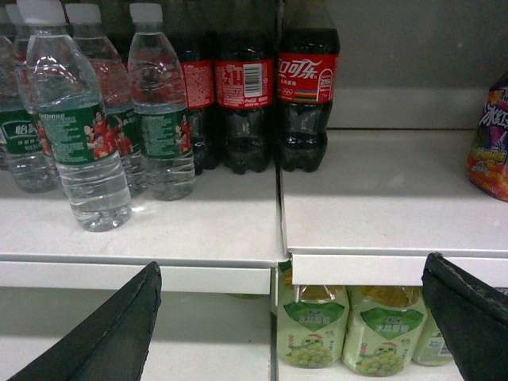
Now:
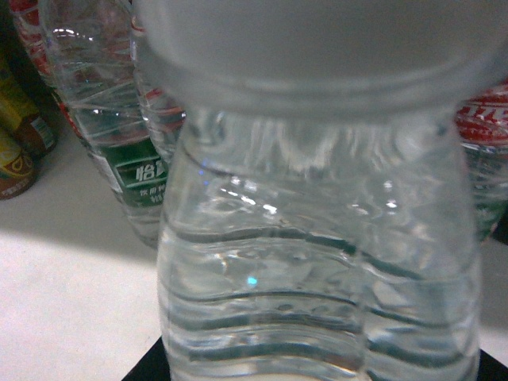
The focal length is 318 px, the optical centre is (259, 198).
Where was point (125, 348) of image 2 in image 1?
[1, 229]
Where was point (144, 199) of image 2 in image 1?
[20, 147]
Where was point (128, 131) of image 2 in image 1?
[9, 103]
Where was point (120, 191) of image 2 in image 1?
[5, 143]
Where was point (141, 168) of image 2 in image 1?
[19, 126]
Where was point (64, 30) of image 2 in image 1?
out of view
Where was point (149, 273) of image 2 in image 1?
[24, 202]
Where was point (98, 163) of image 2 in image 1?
out of view
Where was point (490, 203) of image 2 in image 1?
[165, 114]
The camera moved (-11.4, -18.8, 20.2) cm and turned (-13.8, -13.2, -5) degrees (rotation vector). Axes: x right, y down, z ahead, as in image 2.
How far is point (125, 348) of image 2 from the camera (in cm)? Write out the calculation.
In image 1: (1, 229)
Lens distortion: small
Without the rotation = (1, 229) rotated by (13.8, 13.2, 5) degrees = (104, 136)
Disparity in y = 136 - 348 = -212 px
Pixels from centre = 136 - 198 = -62 px
Depth = (focal length × move down - pixels from centre × move ahead) / disparity = (318 × (-18.8) - (-62) × 20.2) / (-212) = (-5978.4 - (-1252.4)) / (-212) = -4726 / (-212) = 22.3 cm
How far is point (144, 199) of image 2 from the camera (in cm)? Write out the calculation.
In image 1: (20, 147)
Lens distortion: small
Without the rotation = (20, 147) rotated by (13.8, 13.2, 5) degrees = (115, 59)
Disparity in y = 59 - 199 = -140 px
Pixels from centre = 59 - 198 = -139 px
Depth = (focal length × move down - pixels from centre × move ahead) / disparity = (318 × (-18.8) - (-139) × 20.2) / (-140) = (-5978.4 - (-2807.8)) / (-140) = -3170.6 / (-140) = 22.6 cm
